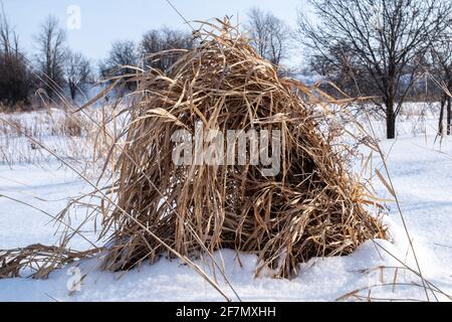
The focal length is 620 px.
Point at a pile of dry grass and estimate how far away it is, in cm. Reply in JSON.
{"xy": [236, 189], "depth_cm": 315.0}
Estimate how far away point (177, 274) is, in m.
2.873
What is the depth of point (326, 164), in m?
3.272
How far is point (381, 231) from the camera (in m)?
3.249
